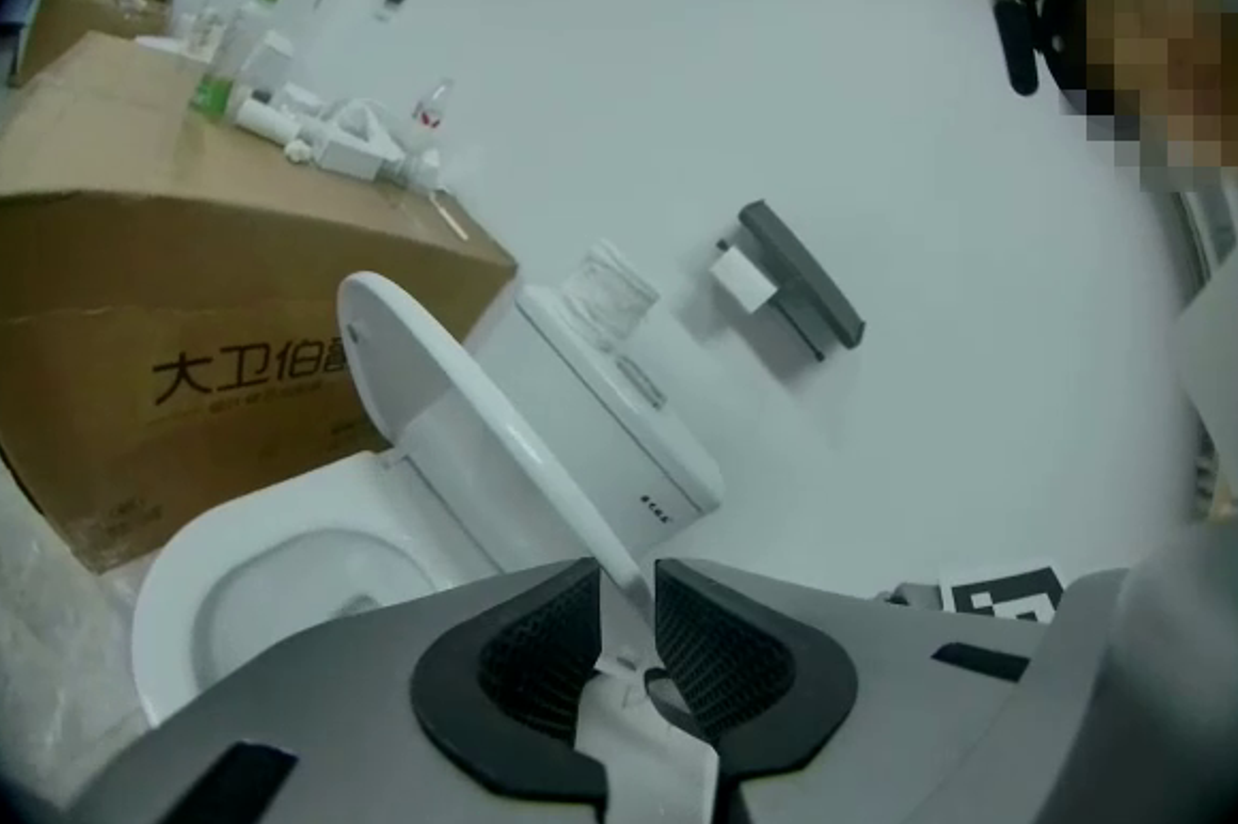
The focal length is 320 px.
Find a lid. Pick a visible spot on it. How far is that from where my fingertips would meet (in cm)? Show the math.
Where the fingertips would meet: pixel (645, 551), depth ≈ 11.0 cm
Lid: pixel (624, 389), depth ≈ 36.9 cm
Forward = object depth − fingertip depth = 36.9 − 11.0 = 25.9 cm
Right of the fingertips ≈ -0.7 cm
Down from the fingertips ≈ -6.9 cm
Total distance = √(forward² + right² + down²) = √(25.9² + (-0.7)² + (-6.9)²) = 26.8 cm
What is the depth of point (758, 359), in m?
0.58
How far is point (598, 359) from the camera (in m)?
0.37
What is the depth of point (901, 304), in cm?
47.7
